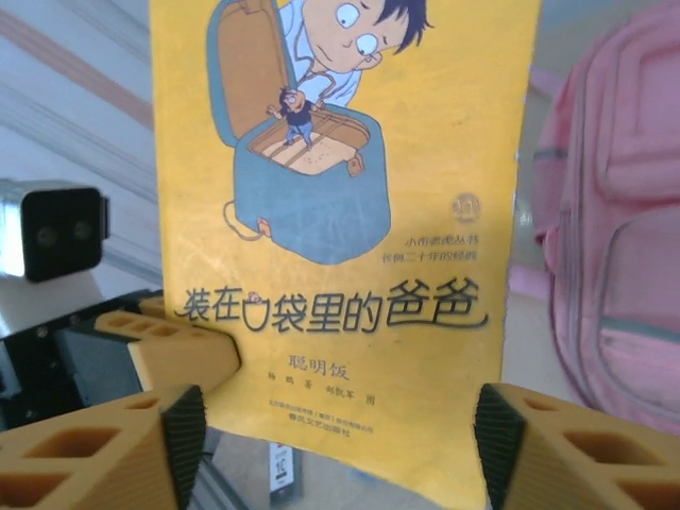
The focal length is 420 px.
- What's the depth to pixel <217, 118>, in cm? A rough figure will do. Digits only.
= 15
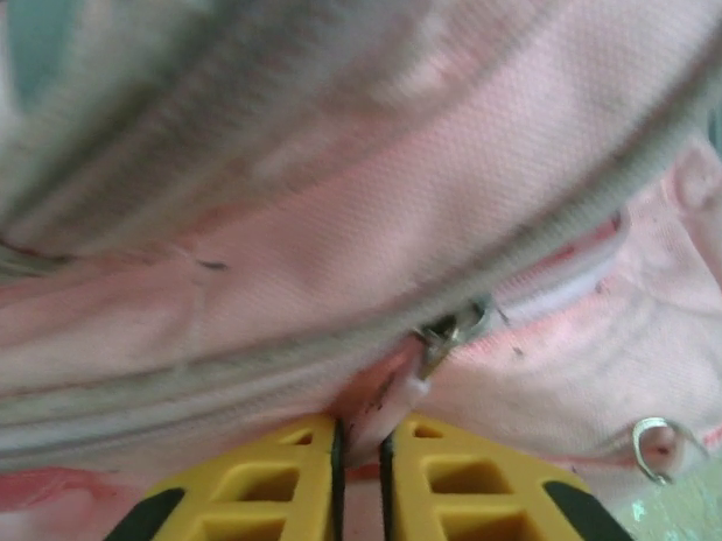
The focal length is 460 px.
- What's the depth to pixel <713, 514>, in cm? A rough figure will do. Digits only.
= 22
